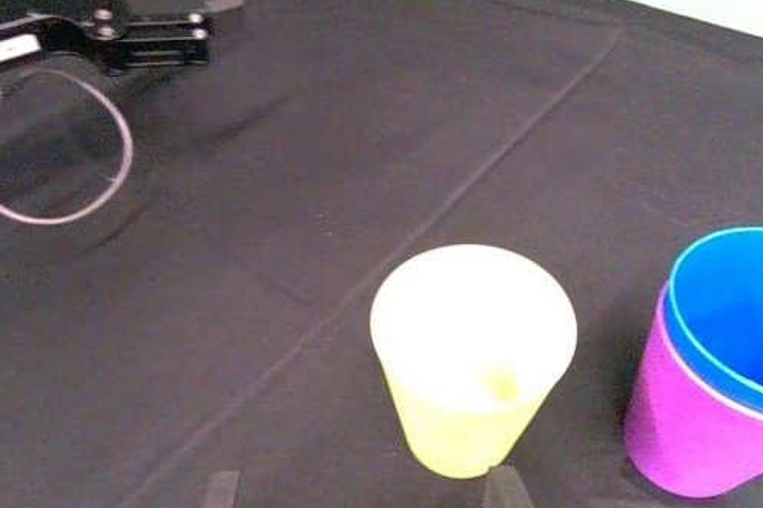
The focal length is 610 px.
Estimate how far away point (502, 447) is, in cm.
21.9
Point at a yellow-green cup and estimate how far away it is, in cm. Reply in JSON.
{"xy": [475, 330], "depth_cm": 23.6}
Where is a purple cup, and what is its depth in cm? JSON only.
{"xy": [696, 442], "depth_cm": 19.3}
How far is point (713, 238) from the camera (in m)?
0.19
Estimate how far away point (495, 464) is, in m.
0.24
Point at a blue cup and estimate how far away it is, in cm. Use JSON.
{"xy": [737, 301], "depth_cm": 21.1}
